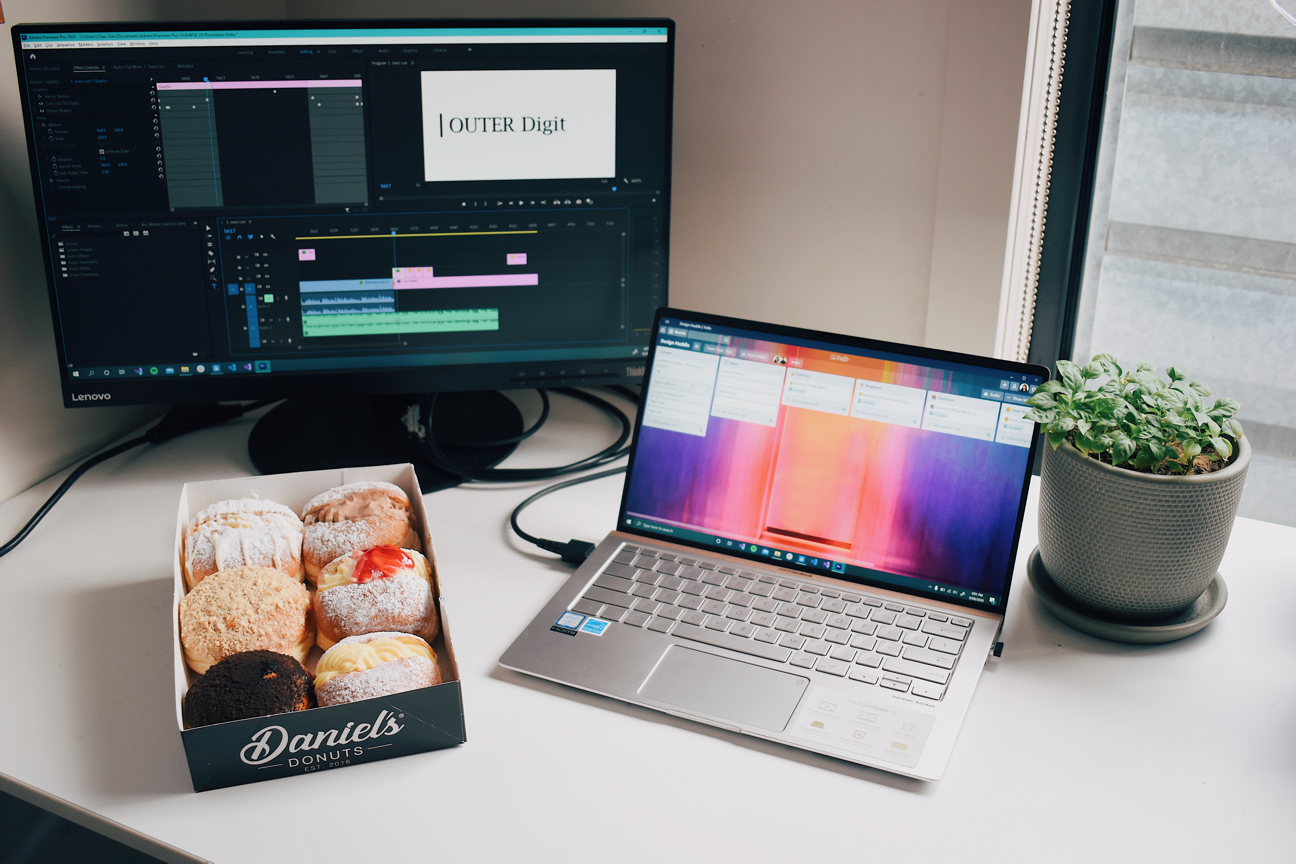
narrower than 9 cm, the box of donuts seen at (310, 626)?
No.
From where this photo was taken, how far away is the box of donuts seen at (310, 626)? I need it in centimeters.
98.5 cm.
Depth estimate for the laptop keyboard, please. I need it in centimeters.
100.0 cm.
